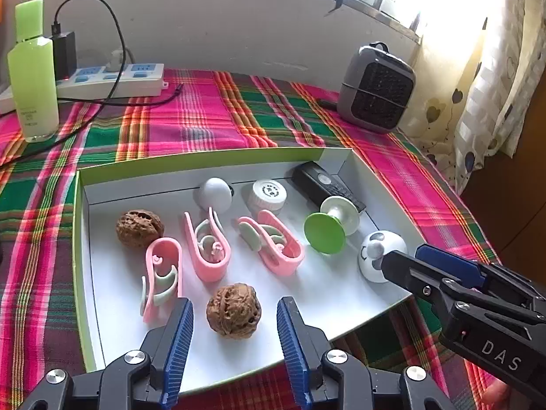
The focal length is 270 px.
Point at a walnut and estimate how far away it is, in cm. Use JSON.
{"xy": [233, 311], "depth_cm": 12.9}
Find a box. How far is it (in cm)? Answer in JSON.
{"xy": [335, 299], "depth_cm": 17.4}
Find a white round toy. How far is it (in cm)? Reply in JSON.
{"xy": [379, 243], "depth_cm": 18.3}
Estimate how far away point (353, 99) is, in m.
0.336
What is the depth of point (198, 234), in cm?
17.2
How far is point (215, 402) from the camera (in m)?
0.122
